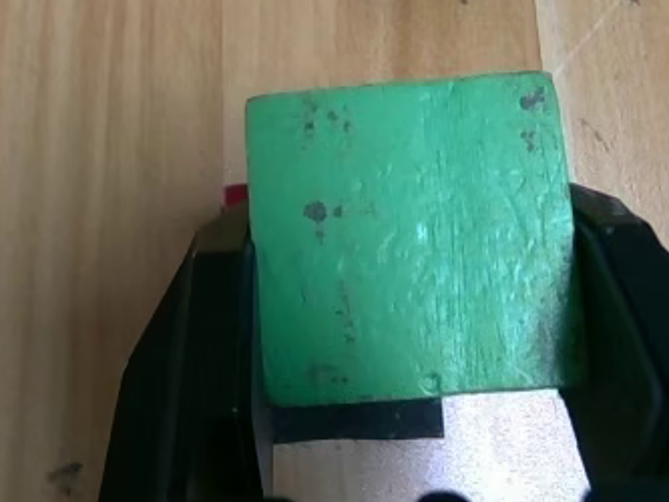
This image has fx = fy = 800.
1. If I'm looking through this camera, how far away is the spot at (61, 264)?
18.3 centimetres
2. how far apart the green block at (416, 237) and the spot at (589, 316)
2.3 centimetres
3. Tell which is farther away: the spot at (342, 368) or the spot at (252, 67).
the spot at (252, 67)
